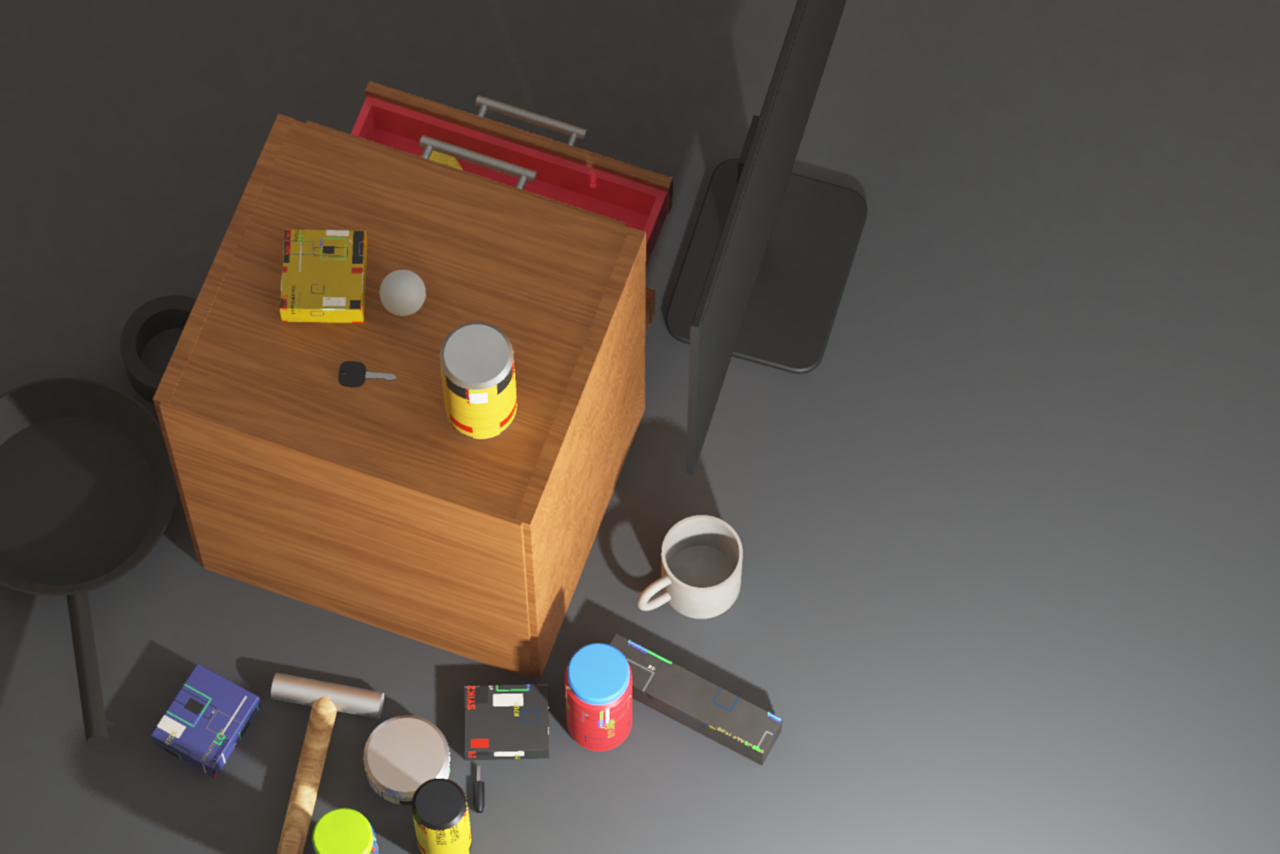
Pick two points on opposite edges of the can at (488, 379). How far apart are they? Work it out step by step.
Physical size ≈ 6.4 cm
Endpoints: (442, 383), (514, 378)
Apparent size = sqrt((514 - 442)^2 + (383 - 378)^2) = 72 px
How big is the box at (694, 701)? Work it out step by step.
Physical size ≈ 16.2 cm
Endpoints: (630, 668), (774, 743)
Apparent size = sqrt((774 - 630)^2 + (743 - 668)^2) = 162 px
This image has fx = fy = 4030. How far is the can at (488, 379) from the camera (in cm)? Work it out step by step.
Depth = focal length * physical size / apparent size = 4030 * 6.4 / 72 = 358.2 cm
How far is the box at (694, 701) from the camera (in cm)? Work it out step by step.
Depth = focal length * physical size / apparent size = 4030 * 16.2 / 162 = 403.0 cm
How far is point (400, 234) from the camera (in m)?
3.781
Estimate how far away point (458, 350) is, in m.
3.601
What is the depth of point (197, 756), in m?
3.992
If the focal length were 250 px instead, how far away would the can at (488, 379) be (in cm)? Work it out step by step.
Depth = focal length * physical size / apparent size = 250 * 6.4 / 72 = 22.2 cm
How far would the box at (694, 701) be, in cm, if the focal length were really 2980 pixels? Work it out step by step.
Depth = focal length * physical size / apparent size = 2980 * 16.2 / 162 = 298.0 cm
